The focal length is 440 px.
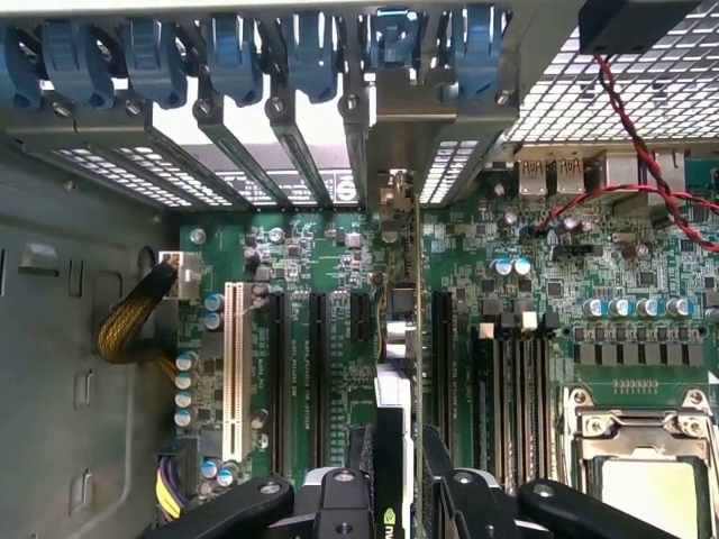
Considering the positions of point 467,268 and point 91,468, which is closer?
point 91,468

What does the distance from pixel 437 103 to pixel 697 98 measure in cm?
10.1

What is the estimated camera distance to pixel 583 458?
0.211 m

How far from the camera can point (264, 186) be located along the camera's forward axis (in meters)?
0.190

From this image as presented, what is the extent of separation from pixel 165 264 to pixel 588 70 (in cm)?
17.1

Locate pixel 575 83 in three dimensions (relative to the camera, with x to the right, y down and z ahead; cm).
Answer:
(6.9, -6.1, 14.0)

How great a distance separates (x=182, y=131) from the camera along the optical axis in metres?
0.133

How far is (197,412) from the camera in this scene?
0.735 ft

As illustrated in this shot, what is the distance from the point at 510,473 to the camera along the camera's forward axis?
0.704ft

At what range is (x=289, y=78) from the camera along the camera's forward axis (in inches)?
4.31

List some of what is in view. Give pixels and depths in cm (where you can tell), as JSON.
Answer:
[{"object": "motherboard", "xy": [539, 281], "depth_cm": 22.3}, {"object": "gpu", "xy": [393, 338]}]

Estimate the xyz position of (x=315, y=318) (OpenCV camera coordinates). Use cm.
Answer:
(-2.2, 2.2, 22.4)

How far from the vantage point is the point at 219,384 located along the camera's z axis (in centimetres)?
22.6

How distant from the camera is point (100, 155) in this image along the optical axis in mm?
141

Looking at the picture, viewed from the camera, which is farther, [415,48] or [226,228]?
[226,228]

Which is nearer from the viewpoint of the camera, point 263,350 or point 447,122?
point 447,122

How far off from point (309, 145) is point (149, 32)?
0.053 m

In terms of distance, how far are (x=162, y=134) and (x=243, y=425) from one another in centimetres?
14.2
